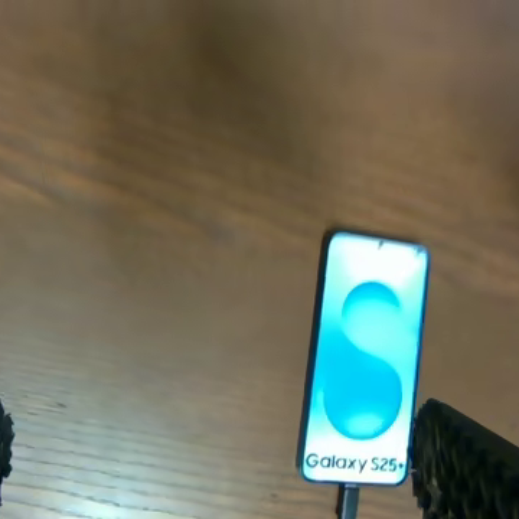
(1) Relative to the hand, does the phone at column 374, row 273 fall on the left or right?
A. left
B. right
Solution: B
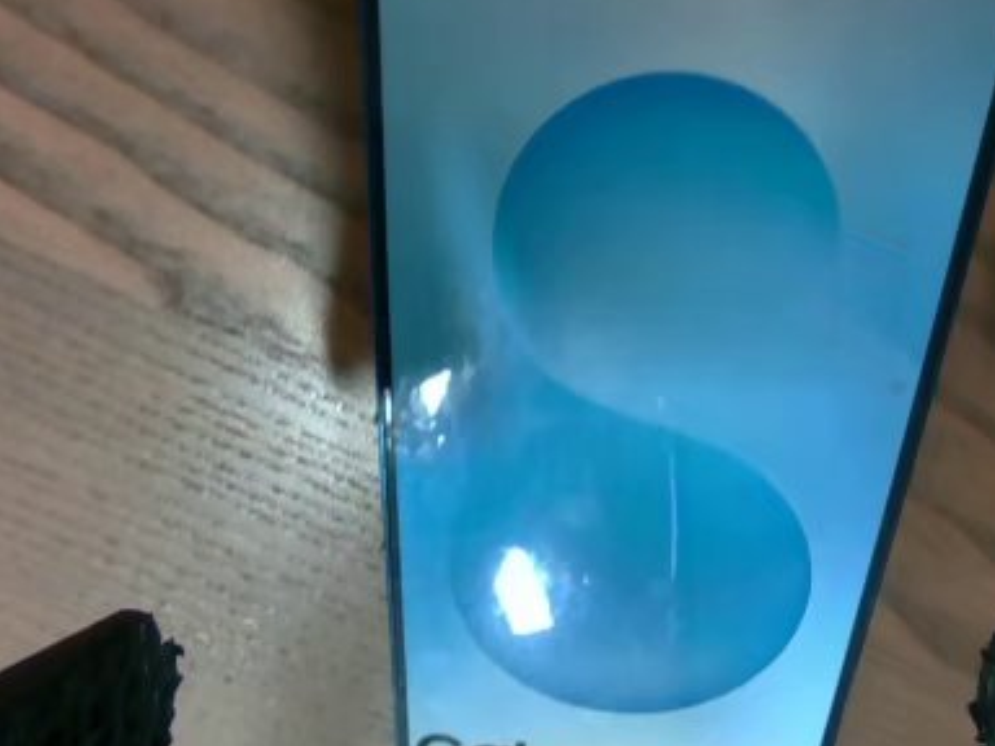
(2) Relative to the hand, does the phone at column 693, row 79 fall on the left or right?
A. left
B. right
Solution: B
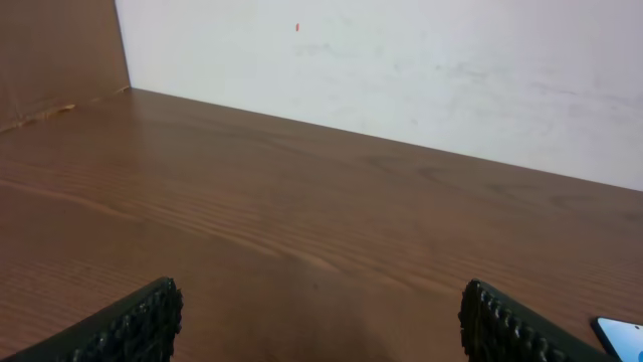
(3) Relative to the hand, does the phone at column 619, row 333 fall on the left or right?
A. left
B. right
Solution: B
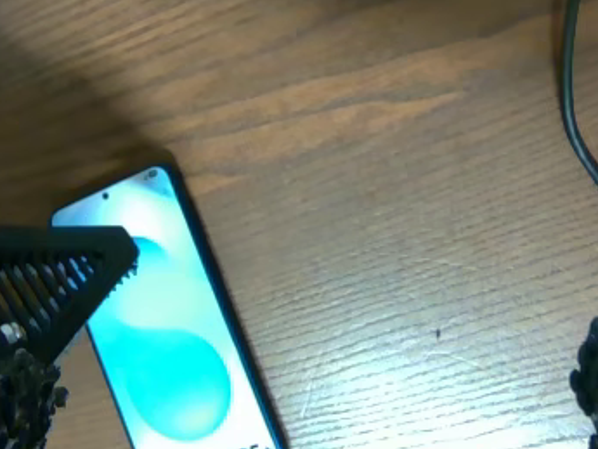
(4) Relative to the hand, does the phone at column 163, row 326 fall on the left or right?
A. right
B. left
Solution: B
